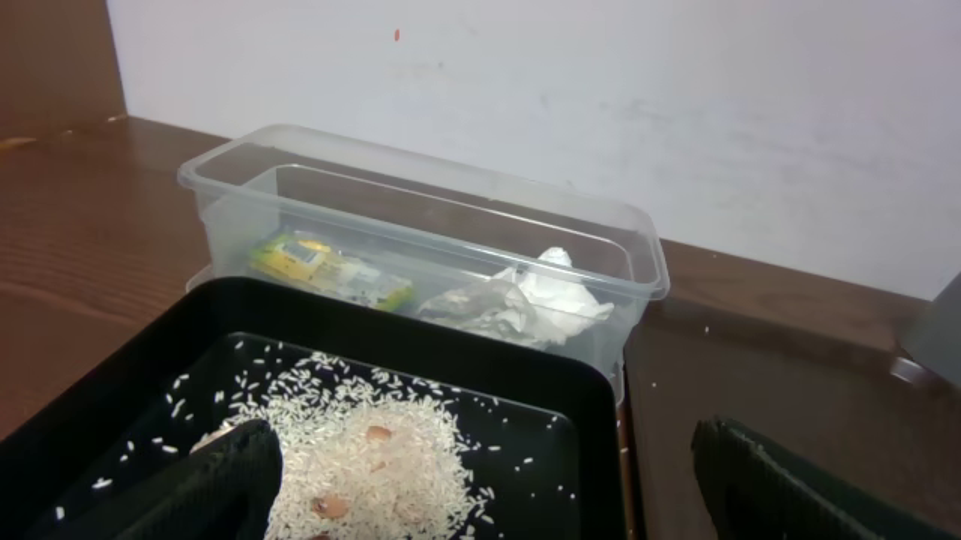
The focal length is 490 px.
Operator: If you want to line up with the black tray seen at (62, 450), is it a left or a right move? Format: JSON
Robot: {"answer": "left"}
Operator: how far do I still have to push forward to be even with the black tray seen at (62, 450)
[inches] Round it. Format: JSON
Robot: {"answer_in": 4}
